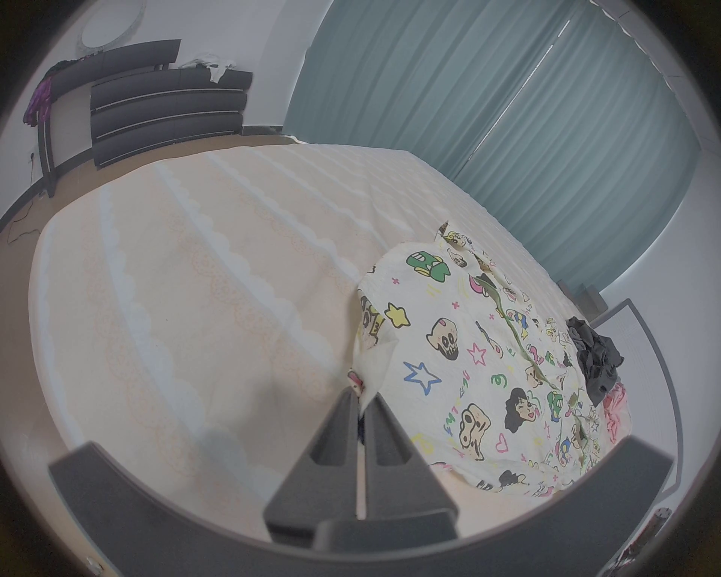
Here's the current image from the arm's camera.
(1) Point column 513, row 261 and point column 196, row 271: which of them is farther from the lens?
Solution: point column 513, row 261
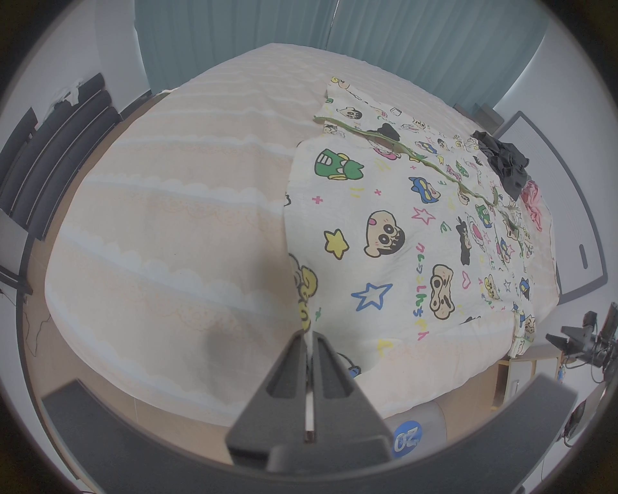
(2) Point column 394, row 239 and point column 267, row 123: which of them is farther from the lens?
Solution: point column 267, row 123
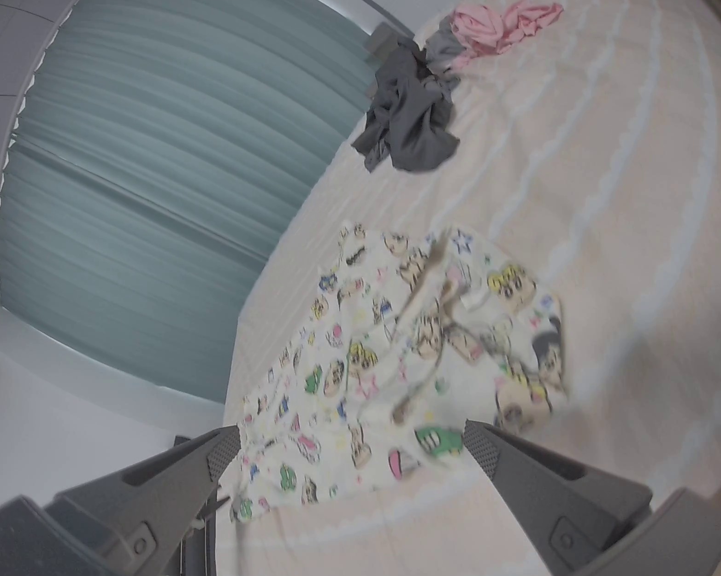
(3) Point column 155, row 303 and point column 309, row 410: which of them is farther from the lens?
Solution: point column 155, row 303
